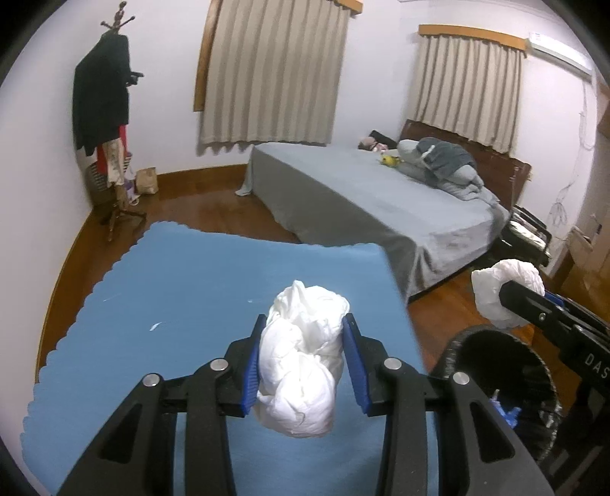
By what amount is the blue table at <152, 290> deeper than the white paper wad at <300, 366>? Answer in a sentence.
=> The gap is 265 mm.
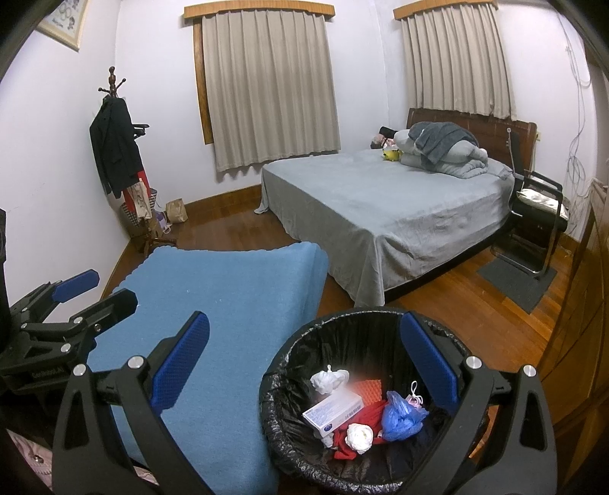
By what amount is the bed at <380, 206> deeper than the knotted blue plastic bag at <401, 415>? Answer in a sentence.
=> The gap is 676 mm.
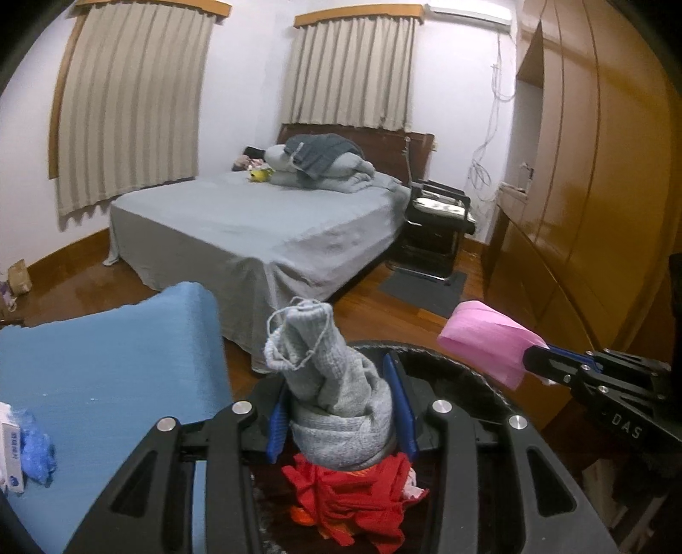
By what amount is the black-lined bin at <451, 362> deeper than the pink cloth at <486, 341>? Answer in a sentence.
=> The gap is 177 mm.
